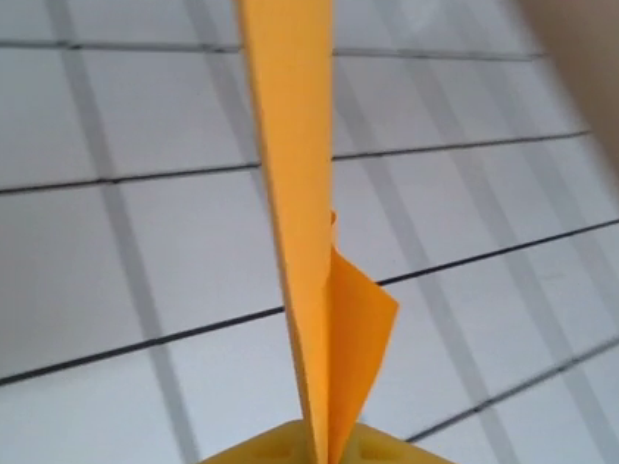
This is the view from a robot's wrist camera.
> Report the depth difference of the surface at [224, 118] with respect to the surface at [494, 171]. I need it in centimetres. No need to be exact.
-11 cm
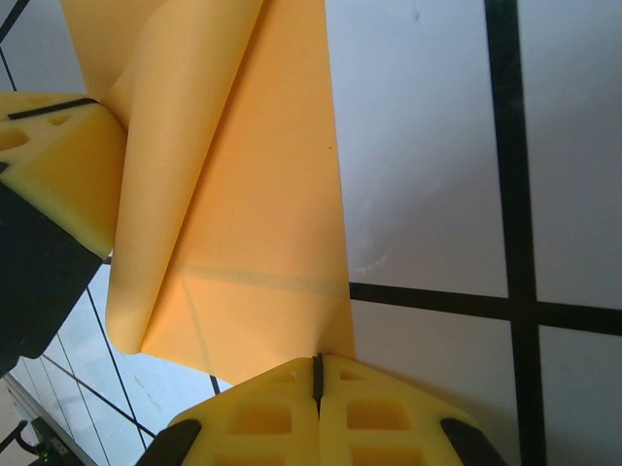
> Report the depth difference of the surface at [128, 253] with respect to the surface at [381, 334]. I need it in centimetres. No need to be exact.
3 cm
